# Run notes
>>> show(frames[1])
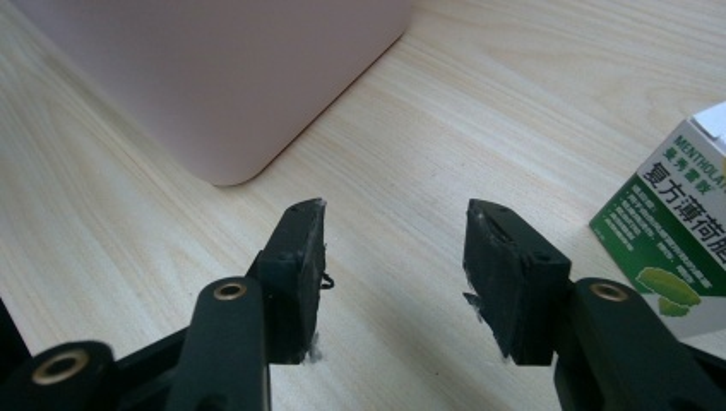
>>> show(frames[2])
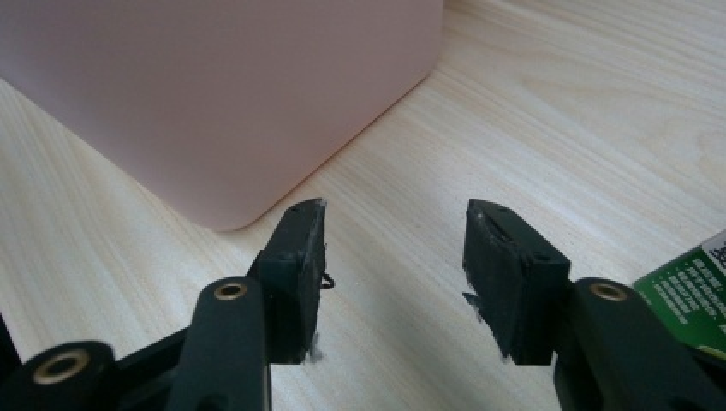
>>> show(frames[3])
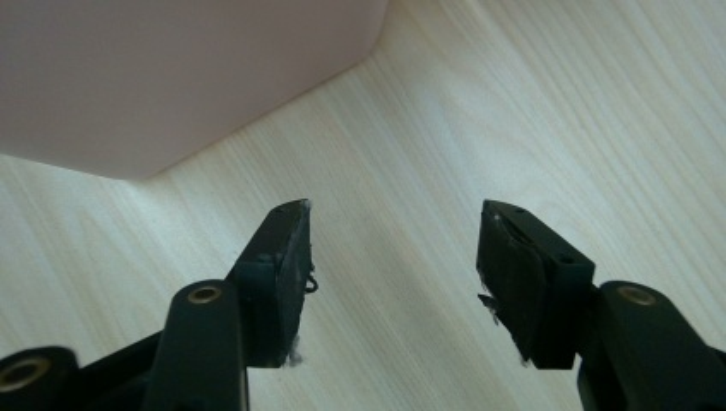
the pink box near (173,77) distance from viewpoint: 11.4 centimetres
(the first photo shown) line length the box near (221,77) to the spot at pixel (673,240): 14.9 centimetres
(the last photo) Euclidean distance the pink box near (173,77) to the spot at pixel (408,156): 10.9 centimetres
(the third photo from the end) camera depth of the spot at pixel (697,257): 9.9 centimetres
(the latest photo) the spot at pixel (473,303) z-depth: 18.2 centimetres
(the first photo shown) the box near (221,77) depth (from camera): 12.9 centimetres
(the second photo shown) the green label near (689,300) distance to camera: 10.6 centimetres
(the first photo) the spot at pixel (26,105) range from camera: 21.9 centimetres
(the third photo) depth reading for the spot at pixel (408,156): 18.5 centimetres
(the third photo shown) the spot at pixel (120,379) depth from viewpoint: 6.2 centimetres
